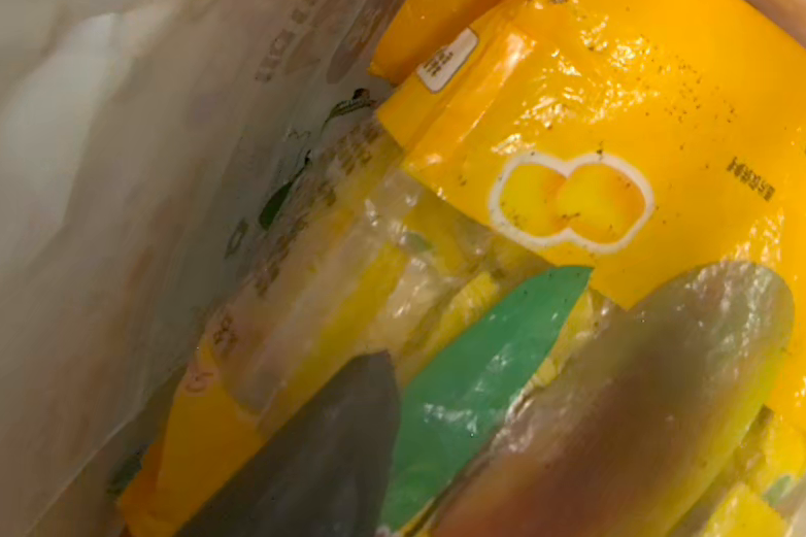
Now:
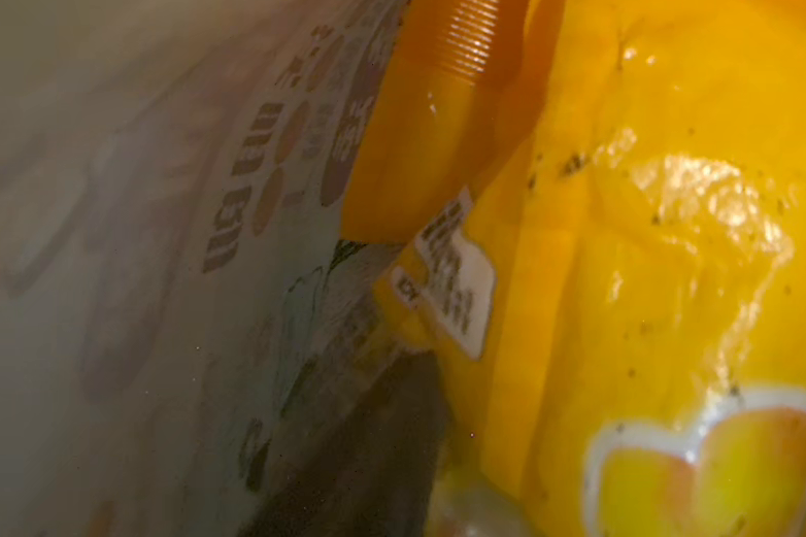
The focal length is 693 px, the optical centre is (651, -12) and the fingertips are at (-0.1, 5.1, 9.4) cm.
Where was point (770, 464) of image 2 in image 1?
[606, 195]
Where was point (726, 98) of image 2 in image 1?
[652, 0]
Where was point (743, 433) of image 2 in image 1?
[595, 172]
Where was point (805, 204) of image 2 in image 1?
[675, 74]
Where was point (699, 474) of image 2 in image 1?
[566, 183]
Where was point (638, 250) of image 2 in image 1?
[568, 59]
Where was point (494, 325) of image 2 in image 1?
[461, 73]
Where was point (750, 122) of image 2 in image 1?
[661, 18]
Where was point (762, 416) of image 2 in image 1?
[610, 170]
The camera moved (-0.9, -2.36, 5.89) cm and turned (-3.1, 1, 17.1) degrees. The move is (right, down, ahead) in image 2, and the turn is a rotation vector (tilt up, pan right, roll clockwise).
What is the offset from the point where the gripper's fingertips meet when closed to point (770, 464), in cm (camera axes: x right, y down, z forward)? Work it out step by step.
In image 1: (606, 195)
Lens distortion: small
With the camera's turn undone = (606, 195) rotated by (3.1, -1, -17.1) degrees = (651, 161)
Shift in y = 161 − 464 = -303 px
Pixels from centre = 161 − (-12) = 173 px
Depth = (focal length × move down − pixels from centre × move ahead) / shift = (693 × (-2.36) − 173 × 5.89) / (-303) = (-1635.48 − 1018.97) / (-303) = -2654.45 / (-303) = 8.8 cm
Right of the camera ≈ 1.5 cm
Down from the camera ≈ 5.6 cm
Offset = (right, down, depth) − fingertips = (1.5, 5.6, 8.8) − (-0.1, 5.1, 9.4) = (1.6, 0.5, -0.6) cm
Is that point where the fingertips would close? yes
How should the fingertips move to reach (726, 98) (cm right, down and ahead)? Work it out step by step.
In image 1: (652, 0)
Lens distortion: small
With the camera's turn undone = (652, 0) rotated by (3.1, -1, -17.1) degrees = (638, -36)
Shift in y = -36 − 98 = -134 px
Pixels from centre = -36 − (-12) = -24 px
Depth = (focal length × move down − pixels from centre × move ahead) / shift = (693 × (-2.36) − (-24) × 5.89) / (-134) = (-1635.48 − (-141.36)) / (-134) = -1494.12 / (-134) = 11.2 cm
Right of the camera = (x − centre x) × depth / focal length = (726 − 651) × 11.2 / 693 = 1.2 cm
Down from the camera = (y − centre y) × depth / focal length = (98 − (-12)) × 11.2 / 693 = 1.8 cm
Offset = (right, down, depth) − fingertips = (1.2, 1.8, 11.2) − (-0.1, 5.1, 9.4) = (1.3, -3.3, 1.8) cm
Is that point where the fingertips would close? no
